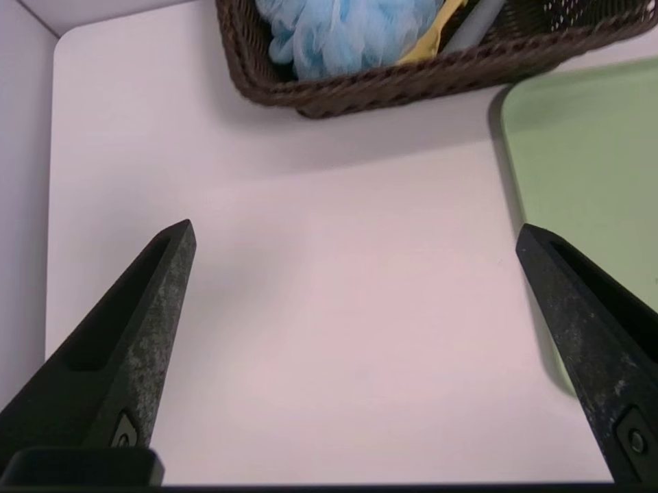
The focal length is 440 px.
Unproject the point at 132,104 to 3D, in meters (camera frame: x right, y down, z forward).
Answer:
(-0.198, -0.143, 0.440)

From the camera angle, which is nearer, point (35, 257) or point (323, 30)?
point (323, 30)

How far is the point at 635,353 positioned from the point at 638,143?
366 mm

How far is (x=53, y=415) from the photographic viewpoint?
0.221 ft

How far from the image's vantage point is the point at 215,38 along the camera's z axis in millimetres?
446

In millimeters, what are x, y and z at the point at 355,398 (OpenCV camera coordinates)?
(21, 120, 346)

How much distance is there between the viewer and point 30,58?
44.1cm

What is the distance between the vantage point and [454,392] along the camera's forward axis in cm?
33.8

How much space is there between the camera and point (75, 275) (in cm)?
40.3

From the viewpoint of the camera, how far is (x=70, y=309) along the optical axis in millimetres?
396

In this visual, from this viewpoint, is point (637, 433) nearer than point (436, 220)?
Yes

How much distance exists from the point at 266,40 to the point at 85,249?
251 mm

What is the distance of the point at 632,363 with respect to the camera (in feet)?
0.250

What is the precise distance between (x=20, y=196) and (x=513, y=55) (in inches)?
17.22

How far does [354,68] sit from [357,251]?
0.144 m

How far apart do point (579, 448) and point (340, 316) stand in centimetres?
19.8

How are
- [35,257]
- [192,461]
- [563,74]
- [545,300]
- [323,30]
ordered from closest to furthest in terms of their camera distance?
[545,300]
[323,30]
[192,461]
[563,74]
[35,257]

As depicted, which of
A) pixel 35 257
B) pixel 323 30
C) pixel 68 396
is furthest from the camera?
pixel 35 257

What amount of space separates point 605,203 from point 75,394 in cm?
39.4

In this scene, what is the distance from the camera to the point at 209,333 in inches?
14.70

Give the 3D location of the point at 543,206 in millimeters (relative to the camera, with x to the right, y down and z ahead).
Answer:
(176, -33, 363)

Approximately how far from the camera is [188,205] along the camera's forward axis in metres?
0.405

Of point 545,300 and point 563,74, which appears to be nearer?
point 545,300
